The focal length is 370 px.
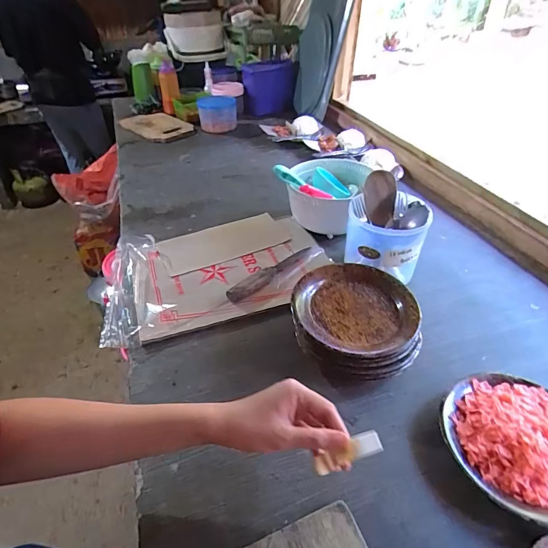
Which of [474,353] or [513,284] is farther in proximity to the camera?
[513,284]

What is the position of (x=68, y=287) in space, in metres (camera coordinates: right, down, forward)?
(-1.198, 0.076, 2.169)

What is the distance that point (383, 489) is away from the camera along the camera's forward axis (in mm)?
440

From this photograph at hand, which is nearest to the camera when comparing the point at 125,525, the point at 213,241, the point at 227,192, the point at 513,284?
the point at 513,284

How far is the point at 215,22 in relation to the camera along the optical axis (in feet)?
5.270

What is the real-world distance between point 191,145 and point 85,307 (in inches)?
49.11

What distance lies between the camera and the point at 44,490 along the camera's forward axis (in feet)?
4.379

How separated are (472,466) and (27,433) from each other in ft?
1.598

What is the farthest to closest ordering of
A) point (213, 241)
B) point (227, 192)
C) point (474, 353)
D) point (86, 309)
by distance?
point (86, 309) → point (227, 192) → point (213, 241) → point (474, 353)

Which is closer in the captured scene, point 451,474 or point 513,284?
point 451,474

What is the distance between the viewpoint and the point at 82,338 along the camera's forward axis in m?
1.854

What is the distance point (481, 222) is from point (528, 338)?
12.96 inches

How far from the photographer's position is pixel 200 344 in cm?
61.5

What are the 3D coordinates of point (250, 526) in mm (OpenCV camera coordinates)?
(-27, 280, 413)

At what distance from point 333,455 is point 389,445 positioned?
0.463 feet

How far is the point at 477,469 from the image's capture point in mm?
435

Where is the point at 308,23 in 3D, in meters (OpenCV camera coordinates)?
(0.141, -1.023, 1.523)

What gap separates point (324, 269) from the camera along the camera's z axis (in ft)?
2.093

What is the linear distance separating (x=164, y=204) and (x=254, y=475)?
75.3cm

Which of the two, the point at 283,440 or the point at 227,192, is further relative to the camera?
the point at 227,192

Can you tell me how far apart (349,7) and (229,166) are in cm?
59.1

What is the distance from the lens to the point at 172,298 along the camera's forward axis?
0.673 m

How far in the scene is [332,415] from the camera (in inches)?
15.50
